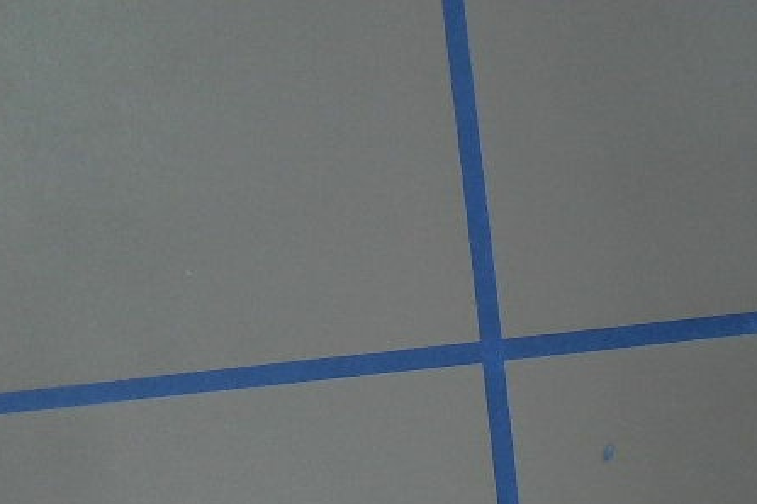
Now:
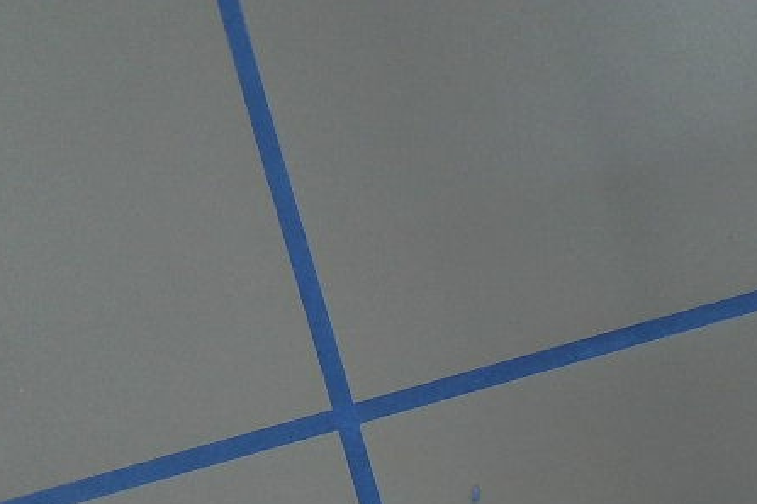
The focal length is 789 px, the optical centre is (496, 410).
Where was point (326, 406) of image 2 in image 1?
[475, 337]
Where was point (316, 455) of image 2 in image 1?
[457, 384]
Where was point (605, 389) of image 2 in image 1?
out of view
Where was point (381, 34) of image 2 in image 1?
out of view
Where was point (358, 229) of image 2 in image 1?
[538, 159]
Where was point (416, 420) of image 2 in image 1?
[562, 366]
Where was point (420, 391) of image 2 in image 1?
[571, 338]
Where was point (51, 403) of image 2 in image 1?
[213, 288]
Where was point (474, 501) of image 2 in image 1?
[605, 459]
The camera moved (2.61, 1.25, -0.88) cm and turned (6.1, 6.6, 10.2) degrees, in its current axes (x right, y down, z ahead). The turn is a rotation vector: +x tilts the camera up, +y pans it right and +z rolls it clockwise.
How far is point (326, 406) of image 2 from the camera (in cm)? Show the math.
In image 1: (475, 337)
Lens distortion: small
With the camera's turn undone = (475, 337) rotated by (-6.1, -6.6, -10.2) degrees = (379, 434)
Parallax in x = 379 - 326 = 53 px
Pixels from centre = 379 - 496 = -117 px
Depth = (focal length * move right - pixels from centre * move ahead) / parallax = (789 * 2.61 - (-117) * (-0.88)) / 53 = (2059.29 - 102.96) / 53 = 1956.33 / 53 = 36.9 cm
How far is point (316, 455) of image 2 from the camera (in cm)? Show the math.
In image 1: (457, 384)
Lens distortion: small
With the camera's turn undone = (457, 384) rotated by (-6.1, -6.6, -10.2) degrees = (369, 484)
Parallax in x = 369 - 316 = 53 px
Pixels from centre = 369 - 496 = -127 px
Depth = (focal length * move right - pixels from centre * move ahead) / parallax = (789 * 2.61 - (-127) * (-0.88)) / 53 = (2059.29 - 111.76) / 53 = 1947.53 / 53 = 36.7 cm
